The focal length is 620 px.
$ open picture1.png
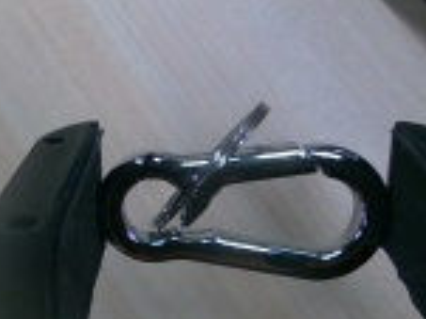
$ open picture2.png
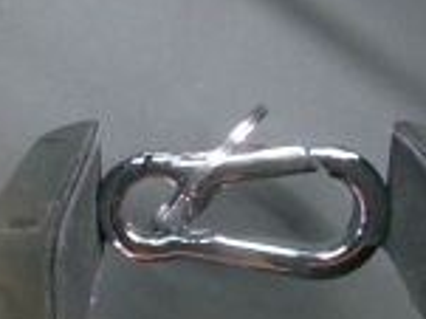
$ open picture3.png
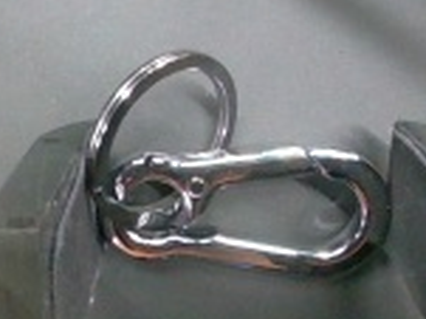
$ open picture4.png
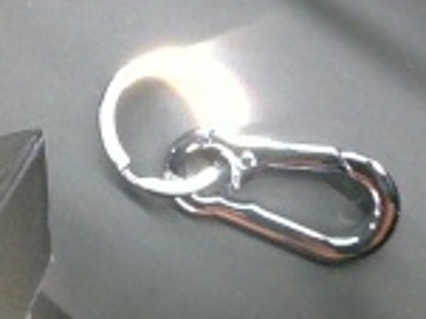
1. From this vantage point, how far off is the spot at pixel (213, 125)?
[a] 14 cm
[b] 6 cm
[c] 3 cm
a
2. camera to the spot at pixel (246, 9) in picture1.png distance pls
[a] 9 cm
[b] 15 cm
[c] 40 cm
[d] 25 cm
b
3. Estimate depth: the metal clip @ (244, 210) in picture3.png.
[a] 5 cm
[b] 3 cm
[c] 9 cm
c
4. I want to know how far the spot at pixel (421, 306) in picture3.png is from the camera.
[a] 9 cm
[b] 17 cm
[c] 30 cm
a
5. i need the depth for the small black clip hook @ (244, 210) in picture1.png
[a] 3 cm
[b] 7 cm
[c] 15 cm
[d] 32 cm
c
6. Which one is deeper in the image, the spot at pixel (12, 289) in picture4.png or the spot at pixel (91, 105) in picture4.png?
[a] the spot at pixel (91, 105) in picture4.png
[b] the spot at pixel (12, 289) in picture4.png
a
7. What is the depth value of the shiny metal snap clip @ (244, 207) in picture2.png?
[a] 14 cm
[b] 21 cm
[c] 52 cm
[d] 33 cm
a
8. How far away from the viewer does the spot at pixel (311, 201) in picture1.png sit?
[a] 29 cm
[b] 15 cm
b
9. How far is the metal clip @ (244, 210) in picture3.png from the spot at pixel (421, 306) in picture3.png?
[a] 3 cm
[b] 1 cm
a
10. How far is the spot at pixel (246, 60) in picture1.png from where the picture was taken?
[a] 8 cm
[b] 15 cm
b
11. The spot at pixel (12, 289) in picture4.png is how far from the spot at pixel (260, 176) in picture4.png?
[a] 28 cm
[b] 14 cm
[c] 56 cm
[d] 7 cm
d
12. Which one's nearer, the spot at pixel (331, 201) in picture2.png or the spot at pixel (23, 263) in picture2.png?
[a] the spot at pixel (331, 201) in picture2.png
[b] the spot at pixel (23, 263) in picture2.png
b
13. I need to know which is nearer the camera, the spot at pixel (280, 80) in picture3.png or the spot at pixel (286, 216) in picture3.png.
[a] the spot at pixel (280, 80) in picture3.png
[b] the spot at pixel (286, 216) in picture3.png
b
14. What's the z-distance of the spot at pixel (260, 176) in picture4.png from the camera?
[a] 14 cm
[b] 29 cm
a
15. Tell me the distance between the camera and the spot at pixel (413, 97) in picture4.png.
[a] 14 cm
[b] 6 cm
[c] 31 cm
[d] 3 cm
a
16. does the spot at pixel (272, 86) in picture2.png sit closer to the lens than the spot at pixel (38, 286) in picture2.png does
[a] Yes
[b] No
b
